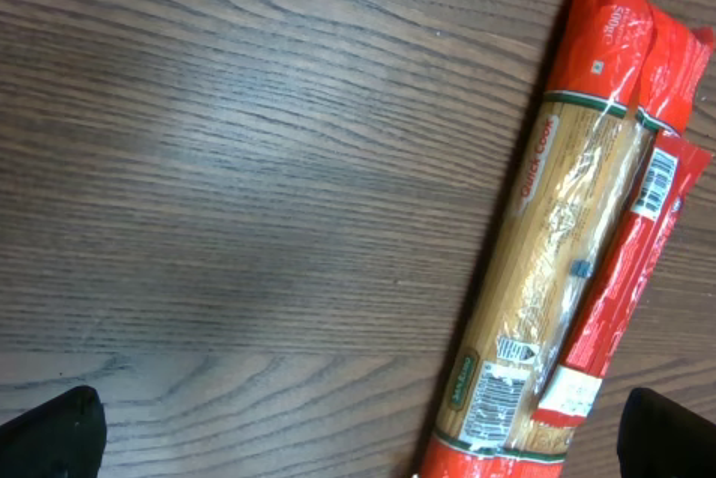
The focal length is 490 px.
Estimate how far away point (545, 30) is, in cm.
24.0
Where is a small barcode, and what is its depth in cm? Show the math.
Pixel: (655, 190)
Opposite edges: (645, 215), (667, 153)
Span in pixels = √((667 - 645)² + (215 - 153)²) = 66 px
Actual span ≈ 3.2 cm
Depth = focal length · actual span / span in pixels = 490 · 3.2 / 66 = 23.8 cm
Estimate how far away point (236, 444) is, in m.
0.230
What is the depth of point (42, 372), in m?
0.192
